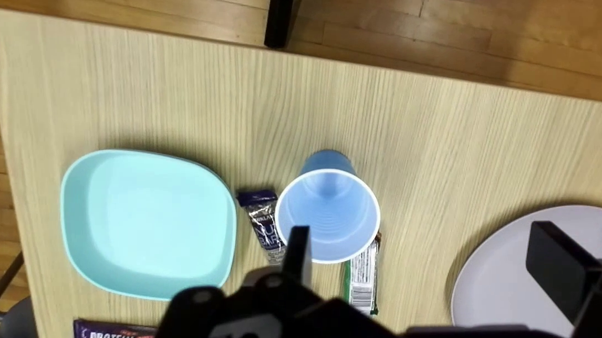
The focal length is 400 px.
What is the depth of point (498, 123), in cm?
45.0
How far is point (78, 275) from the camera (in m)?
0.504
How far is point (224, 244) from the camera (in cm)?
48.9
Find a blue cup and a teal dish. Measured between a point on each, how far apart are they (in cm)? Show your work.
Blue cup: at (329, 203), depth ≈ 46.3 cm
Teal dish: at (149, 214), depth ≈ 47.3 cm
Difference across the image ≈ 21.1 cm
Depth difference = 47.3 - 46.3 = 1.0 cm
Distance = √(difference across the image² + depth difference²) = √(21.1² + 1.0²) = 21.1 cm
